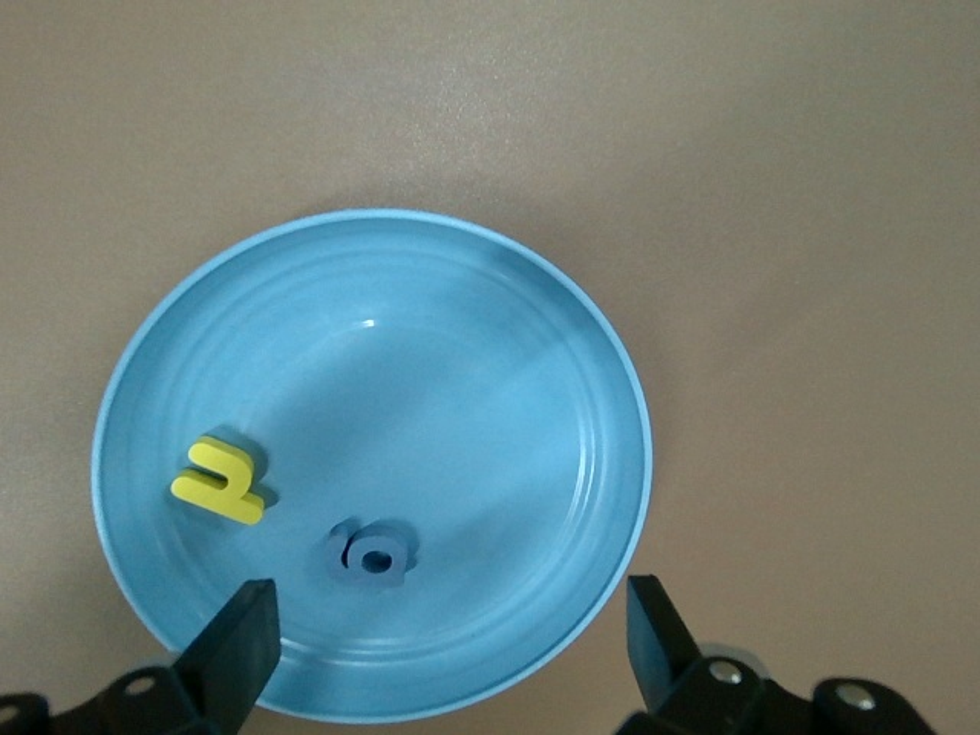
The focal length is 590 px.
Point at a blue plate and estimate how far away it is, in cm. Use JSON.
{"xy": [417, 378], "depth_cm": 22.7}
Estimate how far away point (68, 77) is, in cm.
19.0
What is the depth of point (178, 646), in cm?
21.3
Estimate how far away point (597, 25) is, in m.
0.211
